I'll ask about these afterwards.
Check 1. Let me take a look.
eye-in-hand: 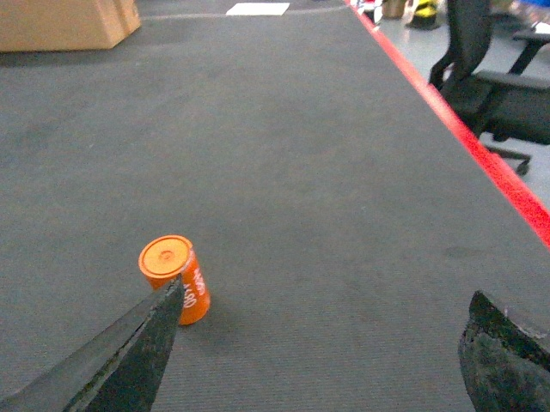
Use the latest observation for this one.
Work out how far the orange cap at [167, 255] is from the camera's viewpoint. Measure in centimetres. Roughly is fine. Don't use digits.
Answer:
twenty-nine centimetres
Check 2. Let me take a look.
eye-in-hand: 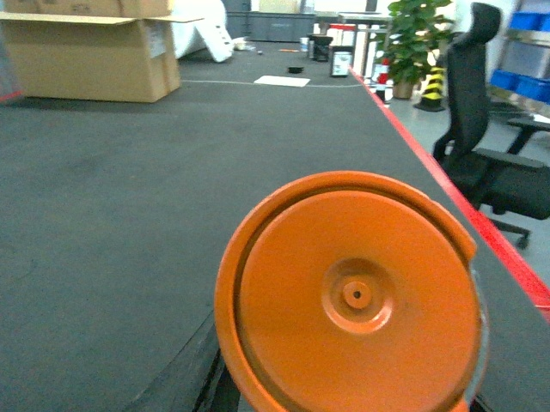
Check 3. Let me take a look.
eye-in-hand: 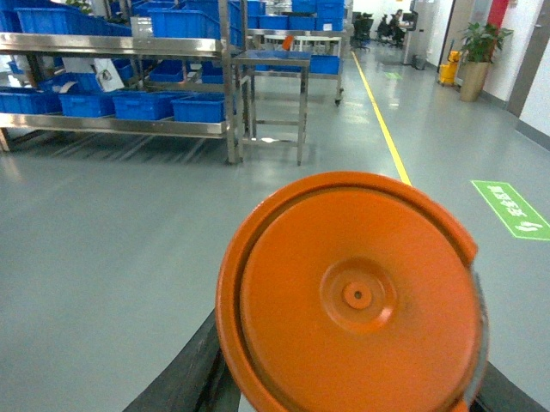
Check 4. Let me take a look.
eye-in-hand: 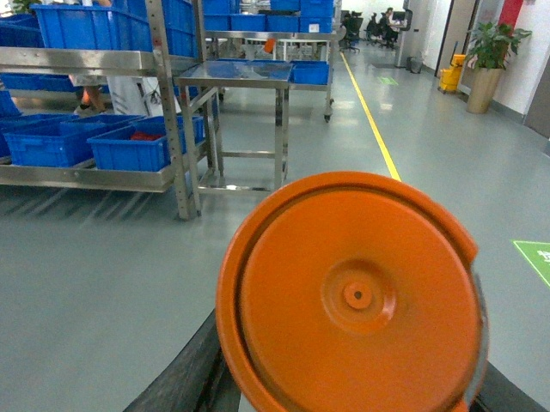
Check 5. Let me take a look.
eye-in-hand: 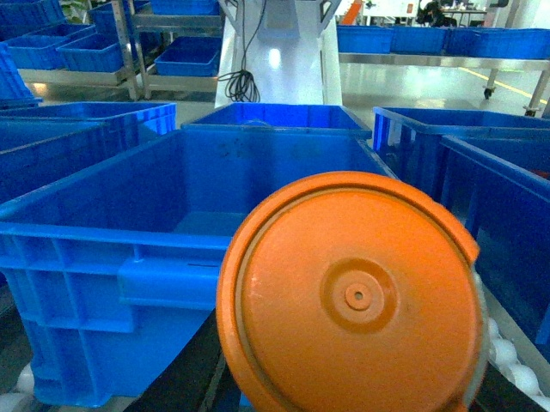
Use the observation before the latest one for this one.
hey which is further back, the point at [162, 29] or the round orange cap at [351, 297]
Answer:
the point at [162, 29]
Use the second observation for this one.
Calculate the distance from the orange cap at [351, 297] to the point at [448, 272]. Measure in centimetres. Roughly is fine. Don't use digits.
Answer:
two centimetres
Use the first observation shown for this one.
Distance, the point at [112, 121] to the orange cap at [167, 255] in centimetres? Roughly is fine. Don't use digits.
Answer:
forty-eight centimetres
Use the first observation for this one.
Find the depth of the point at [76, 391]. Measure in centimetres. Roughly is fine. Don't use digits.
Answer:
six centimetres
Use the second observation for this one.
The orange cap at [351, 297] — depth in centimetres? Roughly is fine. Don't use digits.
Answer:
seven centimetres
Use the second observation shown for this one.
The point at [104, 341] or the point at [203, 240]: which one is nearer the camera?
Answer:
the point at [104, 341]
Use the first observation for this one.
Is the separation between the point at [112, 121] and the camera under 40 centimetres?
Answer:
no
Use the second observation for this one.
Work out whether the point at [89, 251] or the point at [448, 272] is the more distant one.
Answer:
the point at [89, 251]
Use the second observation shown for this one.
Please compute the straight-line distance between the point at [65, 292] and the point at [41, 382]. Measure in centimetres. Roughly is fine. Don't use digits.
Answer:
twelve centimetres
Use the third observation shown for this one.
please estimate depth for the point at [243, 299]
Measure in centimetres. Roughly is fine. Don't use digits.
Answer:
seven centimetres
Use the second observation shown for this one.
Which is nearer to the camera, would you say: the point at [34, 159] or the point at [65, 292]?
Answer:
the point at [65, 292]
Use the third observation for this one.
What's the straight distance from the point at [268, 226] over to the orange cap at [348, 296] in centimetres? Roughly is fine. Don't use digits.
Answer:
two centimetres
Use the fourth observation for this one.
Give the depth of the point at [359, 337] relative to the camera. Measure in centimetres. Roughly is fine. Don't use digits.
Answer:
seven centimetres
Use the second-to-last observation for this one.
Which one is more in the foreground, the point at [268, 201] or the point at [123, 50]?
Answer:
the point at [268, 201]
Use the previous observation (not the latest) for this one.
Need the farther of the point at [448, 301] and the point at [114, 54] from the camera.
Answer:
the point at [114, 54]
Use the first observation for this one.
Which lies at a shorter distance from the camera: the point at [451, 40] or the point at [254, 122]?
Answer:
the point at [254, 122]
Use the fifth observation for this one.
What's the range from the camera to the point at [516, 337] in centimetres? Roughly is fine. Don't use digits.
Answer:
forty centimetres
